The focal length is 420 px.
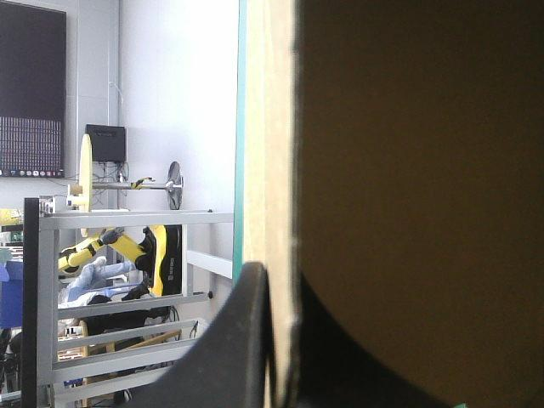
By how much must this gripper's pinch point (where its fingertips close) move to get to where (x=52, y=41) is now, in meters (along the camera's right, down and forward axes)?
(-1.962, -1.320, 3.732)

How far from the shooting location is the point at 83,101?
3.963 metres

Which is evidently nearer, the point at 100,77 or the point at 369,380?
the point at 369,380

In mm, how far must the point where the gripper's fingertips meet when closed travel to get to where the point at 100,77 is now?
4349

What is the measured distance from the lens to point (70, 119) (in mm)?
3897

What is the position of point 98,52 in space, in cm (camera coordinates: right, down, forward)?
(-161.9, -124.6, 403.0)

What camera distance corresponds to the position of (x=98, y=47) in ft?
13.228

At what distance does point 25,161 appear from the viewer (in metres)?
3.745

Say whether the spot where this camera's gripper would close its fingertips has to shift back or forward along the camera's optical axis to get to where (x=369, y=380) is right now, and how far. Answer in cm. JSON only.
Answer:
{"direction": "back", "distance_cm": 5.6}

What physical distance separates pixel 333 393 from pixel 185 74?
9.124 ft

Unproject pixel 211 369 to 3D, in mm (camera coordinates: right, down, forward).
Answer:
(-9, 30, 69)

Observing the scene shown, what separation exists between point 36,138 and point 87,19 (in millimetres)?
1224

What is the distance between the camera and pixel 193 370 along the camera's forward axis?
69 millimetres

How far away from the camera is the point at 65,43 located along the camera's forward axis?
3.900 meters

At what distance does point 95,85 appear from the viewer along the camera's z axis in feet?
13.157

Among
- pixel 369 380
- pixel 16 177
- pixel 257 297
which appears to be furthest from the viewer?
pixel 16 177

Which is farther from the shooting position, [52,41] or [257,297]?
[52,41]

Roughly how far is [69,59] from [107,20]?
53.0 cm

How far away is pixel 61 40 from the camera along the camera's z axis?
3885 millimetres

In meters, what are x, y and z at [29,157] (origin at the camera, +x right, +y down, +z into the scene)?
(-2.120, -0.226, 3.764)

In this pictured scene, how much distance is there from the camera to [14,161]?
3.711 metres

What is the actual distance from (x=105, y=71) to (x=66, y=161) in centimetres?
92.8

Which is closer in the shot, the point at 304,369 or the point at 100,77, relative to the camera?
the point at 304,369

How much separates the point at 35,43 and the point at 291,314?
444.5 centimetres

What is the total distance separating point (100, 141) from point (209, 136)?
1.891 meters

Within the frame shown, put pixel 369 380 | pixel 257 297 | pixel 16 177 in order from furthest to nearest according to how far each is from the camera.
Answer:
pixel 16 177 → pixel 257 297 → pixel 369 380
